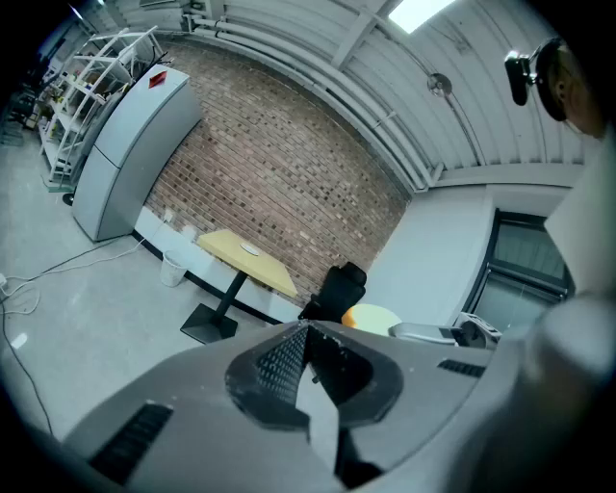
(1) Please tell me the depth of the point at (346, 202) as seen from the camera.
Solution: 167.6 centimetres
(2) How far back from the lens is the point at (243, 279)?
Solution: 100.6 centimetres
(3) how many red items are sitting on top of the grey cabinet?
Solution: Just one.
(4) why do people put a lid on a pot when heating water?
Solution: It traps heat and steam, so the water boils sooner.
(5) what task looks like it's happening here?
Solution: No clear task yet; the gripper is just held up in a room with a brick wall, and it isn't holding anything obvious.
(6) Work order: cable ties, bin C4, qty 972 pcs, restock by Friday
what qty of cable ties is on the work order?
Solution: 972 pcs
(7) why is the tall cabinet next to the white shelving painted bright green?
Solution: It isn't green, it's grey.
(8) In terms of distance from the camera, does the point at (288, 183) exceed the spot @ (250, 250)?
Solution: yes
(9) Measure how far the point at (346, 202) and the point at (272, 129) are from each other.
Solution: 119.2 centimetres
